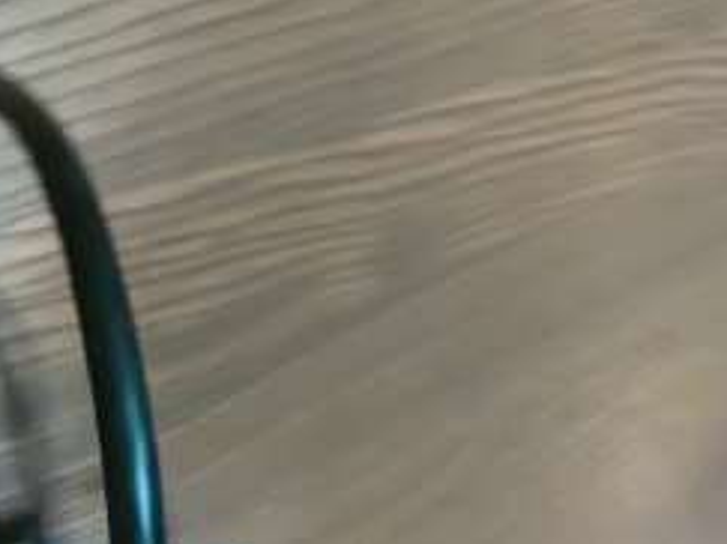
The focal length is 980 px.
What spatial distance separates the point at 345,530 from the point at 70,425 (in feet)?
0.492

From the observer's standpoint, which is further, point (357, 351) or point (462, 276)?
point (462, 276)

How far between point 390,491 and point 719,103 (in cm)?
32.2

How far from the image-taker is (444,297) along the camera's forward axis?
0.464 metres

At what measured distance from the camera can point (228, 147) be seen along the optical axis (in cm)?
37.1

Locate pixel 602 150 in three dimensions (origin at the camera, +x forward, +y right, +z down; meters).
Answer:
(0.541, 0.120, -0.063)

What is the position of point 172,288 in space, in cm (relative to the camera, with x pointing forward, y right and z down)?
(35.8, -7.2, 0.6)

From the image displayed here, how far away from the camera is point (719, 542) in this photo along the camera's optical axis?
666mm

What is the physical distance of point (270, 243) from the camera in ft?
1.277

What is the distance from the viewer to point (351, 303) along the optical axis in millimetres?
423

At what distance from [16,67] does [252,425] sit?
0.169 metres

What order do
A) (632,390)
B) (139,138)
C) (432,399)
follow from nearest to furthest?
(139,138) < (432,399) < (632,390)

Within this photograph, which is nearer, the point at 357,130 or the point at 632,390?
the point at 357,130

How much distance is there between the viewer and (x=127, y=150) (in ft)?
1.115

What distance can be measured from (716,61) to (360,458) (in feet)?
1.102

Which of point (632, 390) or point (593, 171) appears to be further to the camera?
point (632, 390)

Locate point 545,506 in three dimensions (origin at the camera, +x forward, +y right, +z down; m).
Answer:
(0.534, 0.091, 0.123)

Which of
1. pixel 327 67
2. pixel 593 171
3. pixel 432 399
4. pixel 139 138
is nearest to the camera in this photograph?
pixel 139 138

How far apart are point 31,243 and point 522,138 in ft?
0.864

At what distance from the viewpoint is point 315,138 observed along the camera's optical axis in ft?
1.319

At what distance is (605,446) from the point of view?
56.6cm

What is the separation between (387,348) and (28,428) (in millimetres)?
175

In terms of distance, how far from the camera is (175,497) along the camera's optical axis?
366mm
